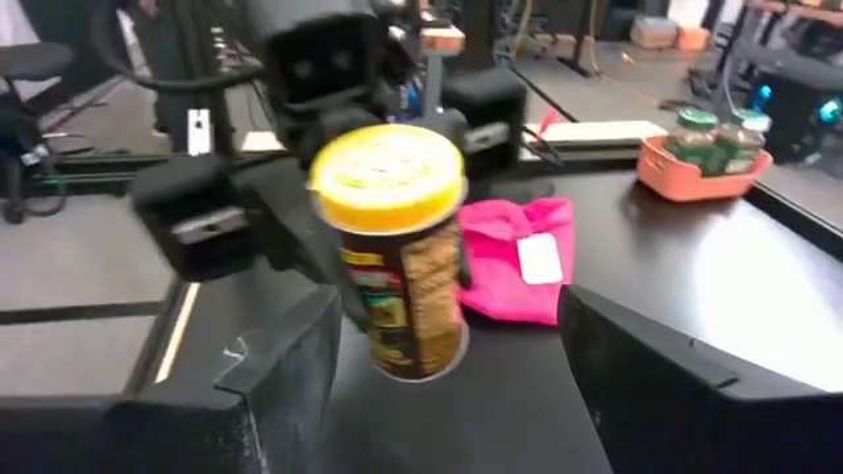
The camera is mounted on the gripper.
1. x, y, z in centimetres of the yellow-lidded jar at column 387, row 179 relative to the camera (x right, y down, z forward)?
(-0.9, -1.7, 13.1)
